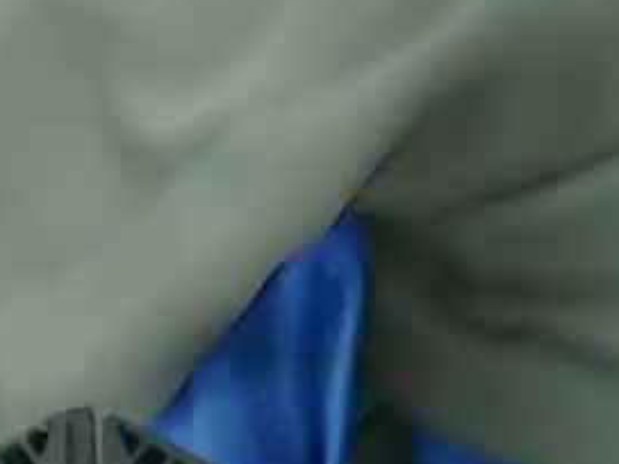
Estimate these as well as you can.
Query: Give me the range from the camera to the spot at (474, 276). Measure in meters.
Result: about 0.222m
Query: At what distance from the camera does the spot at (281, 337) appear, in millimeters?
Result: about 210mm
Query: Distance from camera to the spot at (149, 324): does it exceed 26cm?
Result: no
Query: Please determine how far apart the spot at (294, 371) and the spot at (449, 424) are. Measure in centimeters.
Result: about 3.8cm
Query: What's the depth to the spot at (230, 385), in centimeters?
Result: about 20.9cm
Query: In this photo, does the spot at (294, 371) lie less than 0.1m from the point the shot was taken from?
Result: no
